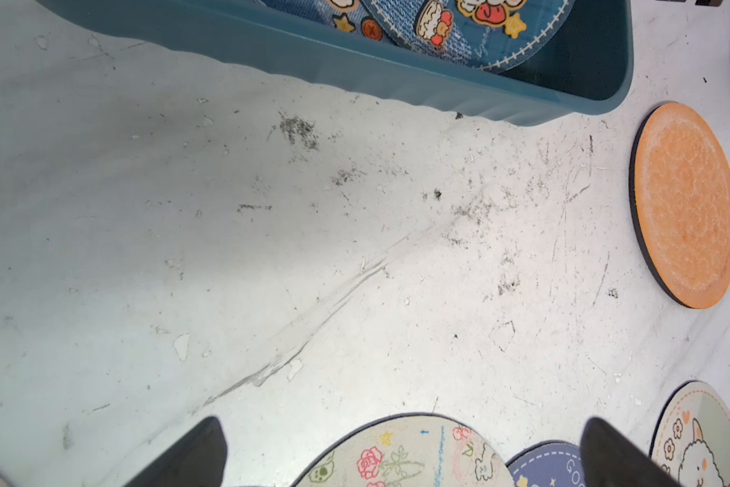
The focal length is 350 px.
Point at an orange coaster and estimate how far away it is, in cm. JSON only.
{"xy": [684, 205], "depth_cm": 38.5}
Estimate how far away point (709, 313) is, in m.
0.399
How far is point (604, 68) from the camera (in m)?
0.252
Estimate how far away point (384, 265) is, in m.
0.221
